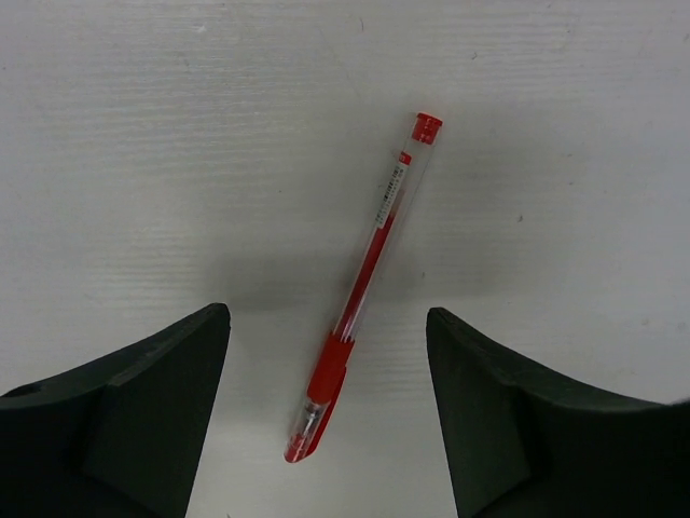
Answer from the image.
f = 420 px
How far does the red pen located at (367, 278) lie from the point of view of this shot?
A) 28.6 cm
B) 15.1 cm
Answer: B)
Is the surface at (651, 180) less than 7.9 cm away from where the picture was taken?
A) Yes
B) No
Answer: B)
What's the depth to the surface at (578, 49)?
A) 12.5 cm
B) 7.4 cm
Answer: A)
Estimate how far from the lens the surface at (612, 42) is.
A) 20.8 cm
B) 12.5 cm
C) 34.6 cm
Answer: B)
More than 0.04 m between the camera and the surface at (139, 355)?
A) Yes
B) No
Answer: A)
